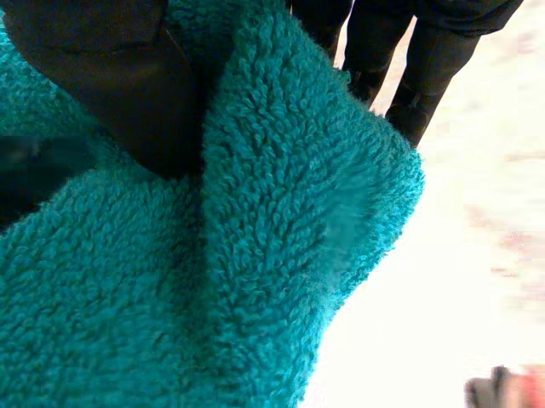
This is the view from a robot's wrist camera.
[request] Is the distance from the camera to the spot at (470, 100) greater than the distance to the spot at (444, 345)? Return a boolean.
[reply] True
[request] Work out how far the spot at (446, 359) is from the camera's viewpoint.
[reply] 43.4 cm
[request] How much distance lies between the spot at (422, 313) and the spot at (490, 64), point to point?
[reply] 40.5 cm
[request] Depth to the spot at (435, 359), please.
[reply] 41.3 cm
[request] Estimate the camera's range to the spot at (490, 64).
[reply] 51.9 cm
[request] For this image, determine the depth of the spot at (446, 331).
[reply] 51.2 cm
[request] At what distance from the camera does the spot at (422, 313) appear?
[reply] 52.2 cm
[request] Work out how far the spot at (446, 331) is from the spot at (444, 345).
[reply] 5.8 cm
